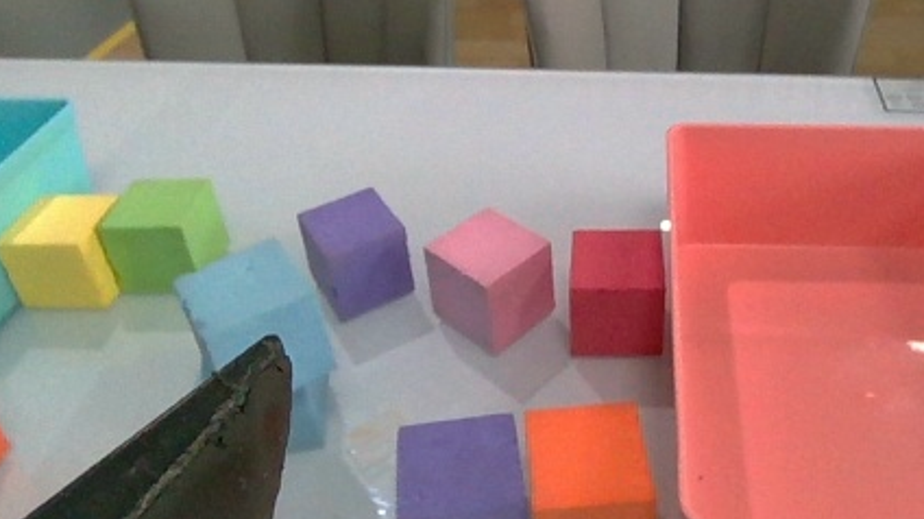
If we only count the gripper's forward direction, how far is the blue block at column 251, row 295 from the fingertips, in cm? 31.5
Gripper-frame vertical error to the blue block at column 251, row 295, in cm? 23.2 down
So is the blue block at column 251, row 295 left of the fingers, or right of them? left
